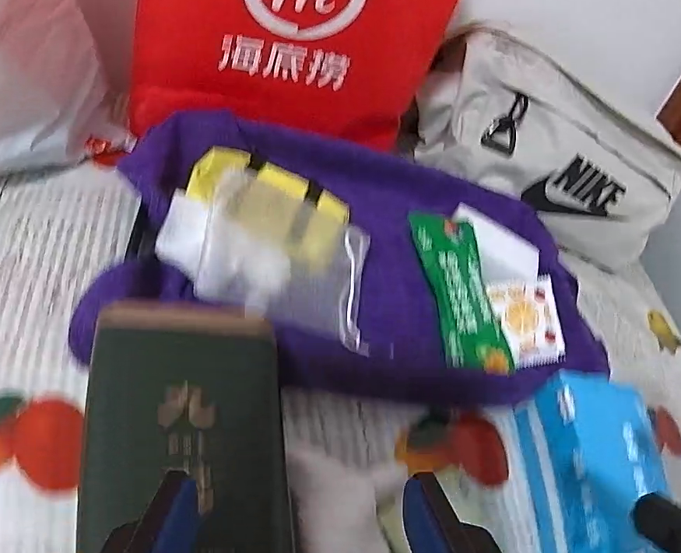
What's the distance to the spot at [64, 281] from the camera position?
roughly 25.4 centimeters
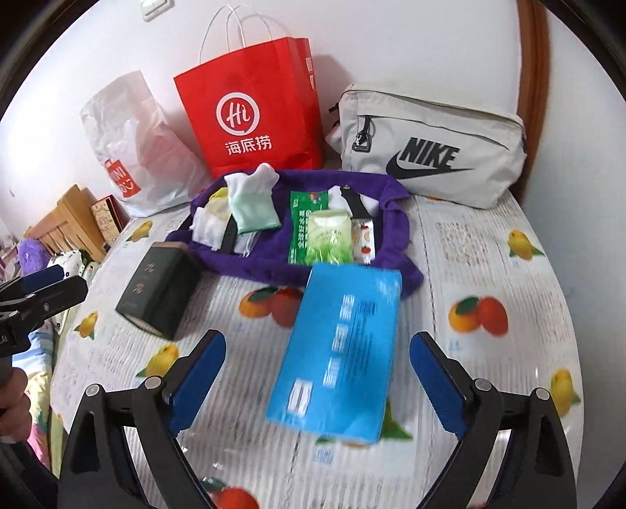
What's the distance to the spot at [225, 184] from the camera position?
roughly 43.4 centimeters
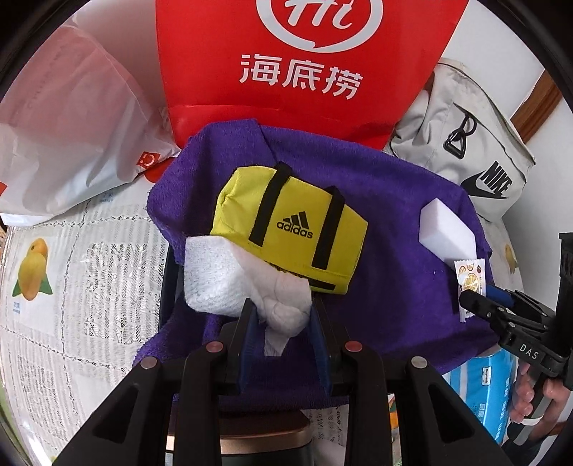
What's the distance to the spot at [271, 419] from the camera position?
roughly 8.4 centimeters
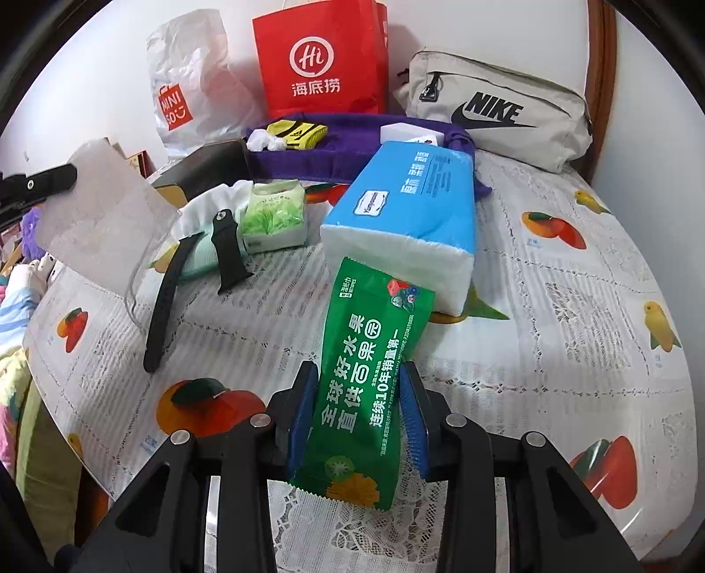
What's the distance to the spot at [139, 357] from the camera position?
roughly 15.3 centimeters
